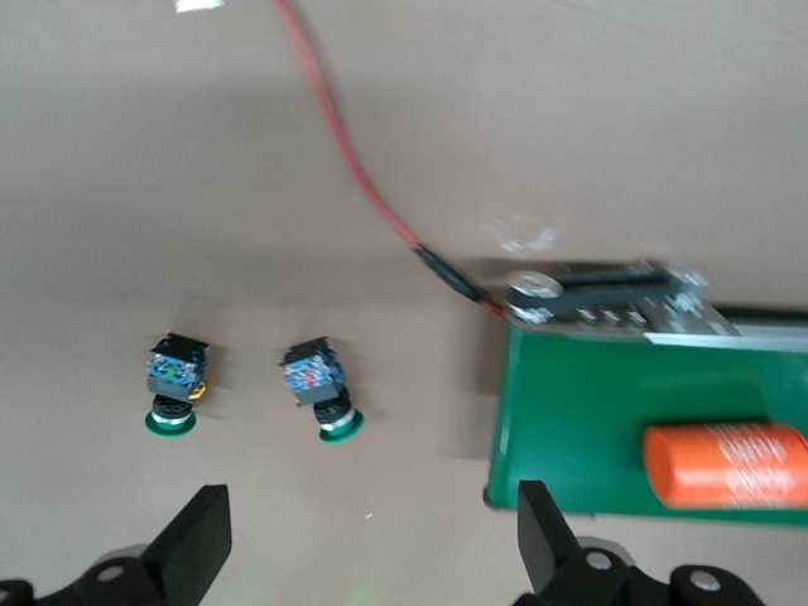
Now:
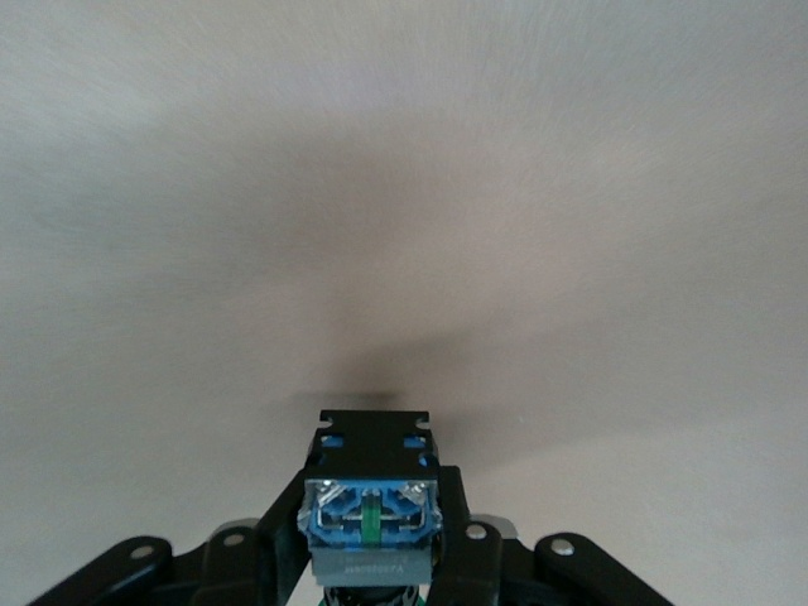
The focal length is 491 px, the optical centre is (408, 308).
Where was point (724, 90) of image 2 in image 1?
[312, 262]
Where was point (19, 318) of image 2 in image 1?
[43, 265]
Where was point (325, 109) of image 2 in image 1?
[171, 229]
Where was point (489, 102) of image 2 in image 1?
[228, 243]
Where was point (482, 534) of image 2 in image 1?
on the gripper
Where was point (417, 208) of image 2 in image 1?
[201, 270]
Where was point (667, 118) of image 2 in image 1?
[292, 266]
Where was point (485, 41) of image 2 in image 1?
[228, 225]
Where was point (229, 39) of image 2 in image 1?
[141, 200]
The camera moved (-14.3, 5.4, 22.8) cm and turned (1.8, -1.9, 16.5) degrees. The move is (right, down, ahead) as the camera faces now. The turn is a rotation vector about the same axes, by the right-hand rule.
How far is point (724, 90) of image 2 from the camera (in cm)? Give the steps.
Same point in image 1: (312, 262)
Lens distortion: small
With the camera's turn undone = (312, 262) rotated by (-1.8, 1.9, -16.5) degrees = (322, 304)
Shift in x = 322 − 724 = -402 px
Pixels from centre = 322 − 408 = -86 px
Depth = (focal length × move right − pixels from centre × move ahead) / shift = (491 × (-14.3) − (-86) × 22.8) / (-402) = (-7021.3 − (-1960.8)) / (-402) = -5060.5 / (-402) = 12.6 cm
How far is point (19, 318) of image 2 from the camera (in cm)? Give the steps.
Same point in image 1: (43, 265)
Lens distortion: small
With the camera's turn undone = (43, 265) rotated by (-1.8, 1.9, -16.5) degrees = (72, 382)
Shift in y = 382 − 318 = 64 px
Pixels from centre = 382 − 308 = 74 px
Depth = (focal length × move down − pixels from centre × move ahead) / shift = (491 × 5.4 − 74 × 22.8) / 64 = (2651.4 − 1687.2) / 64 = 964.2 / 64 = 15.1 cm
